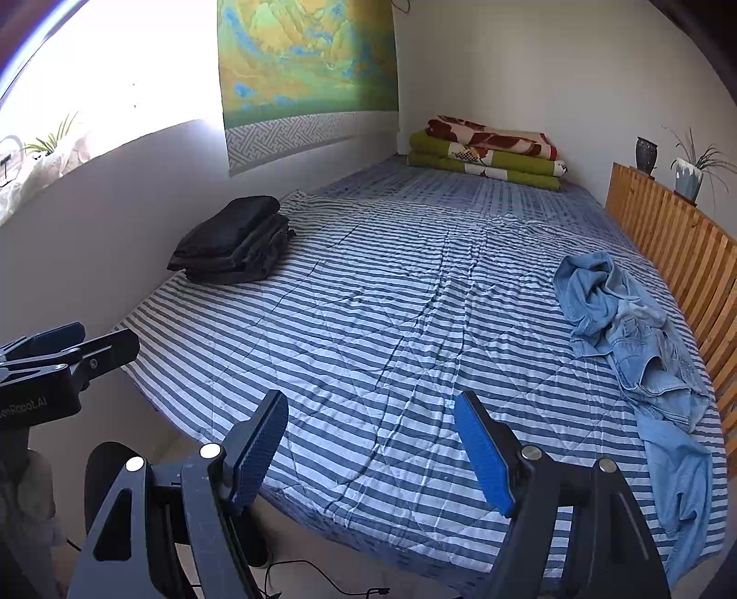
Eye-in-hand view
Distance of the spot at pixel [393, 376] from the lens, in cm?

35.8

When you look at this picture and think about how far things are from the camera, which would you say is nearer, the spot at pixel [429, 533] or the striped bed at [392, 323]?

spot at pixel [429, 533]

Report the depth value at the spot at pixel [531, 280]. Measure in cm.

49.0

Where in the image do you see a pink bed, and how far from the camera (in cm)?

Not found.

